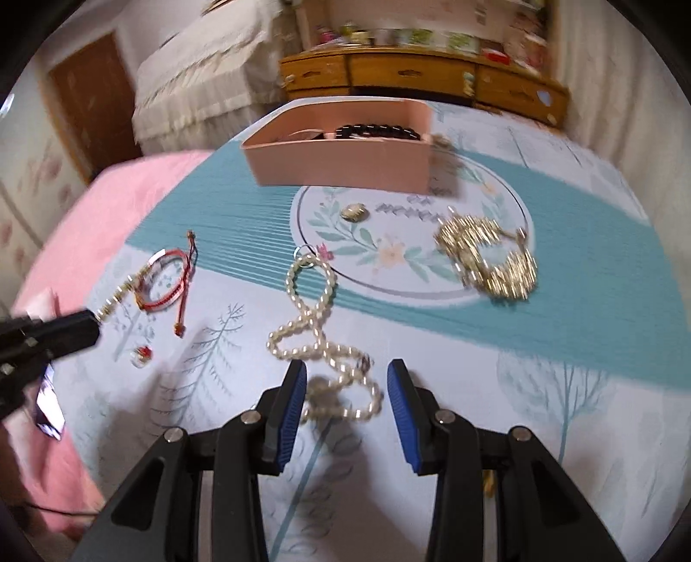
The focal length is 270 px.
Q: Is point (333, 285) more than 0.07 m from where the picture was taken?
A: yes
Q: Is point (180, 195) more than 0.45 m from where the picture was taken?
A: no
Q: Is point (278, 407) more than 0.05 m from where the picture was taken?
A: yes
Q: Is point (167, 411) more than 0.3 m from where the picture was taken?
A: no
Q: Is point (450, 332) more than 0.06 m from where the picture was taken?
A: yes
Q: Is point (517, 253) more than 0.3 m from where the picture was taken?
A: no
